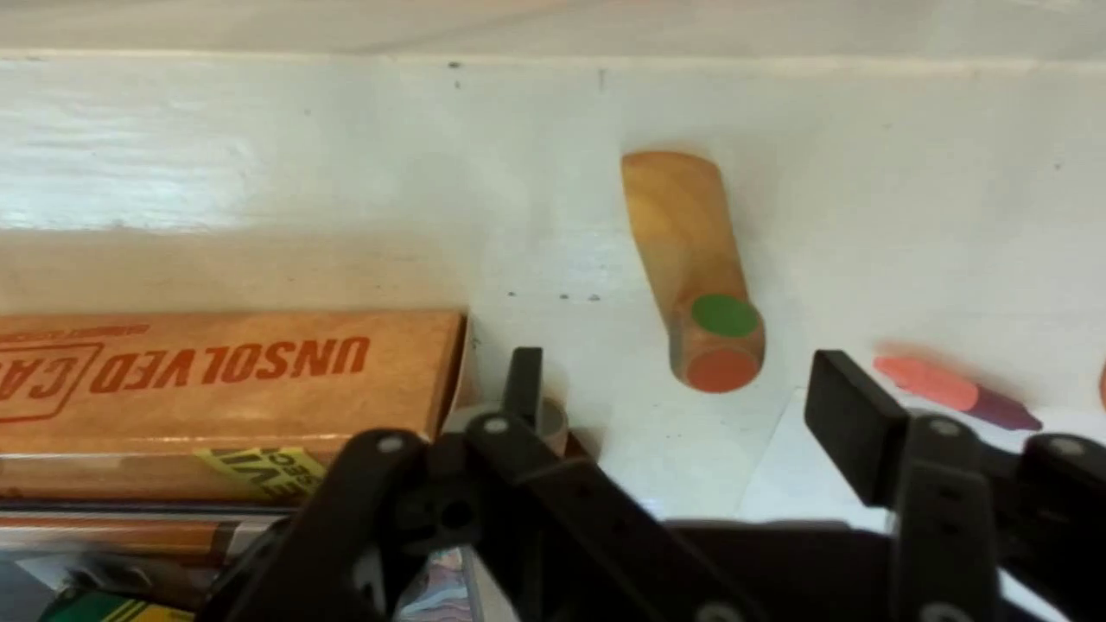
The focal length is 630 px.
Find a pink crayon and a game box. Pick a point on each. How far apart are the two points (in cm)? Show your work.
Pink crayon: at (950, 388), depth ≈ 20.6 cm
Game box: at (381, 362), depth ≈ 17.8 cm
Difference in the image plane ≈ 17.7 cm
Depth difference = 20.6 − 17.8 = 2.8 cm
Straight-line distance = √(difference in the image plane² + depth difference²) = √(17.7² + 2.8²) = 17.9 cm
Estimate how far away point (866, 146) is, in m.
0.161
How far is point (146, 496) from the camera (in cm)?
17.7
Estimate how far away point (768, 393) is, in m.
0.220
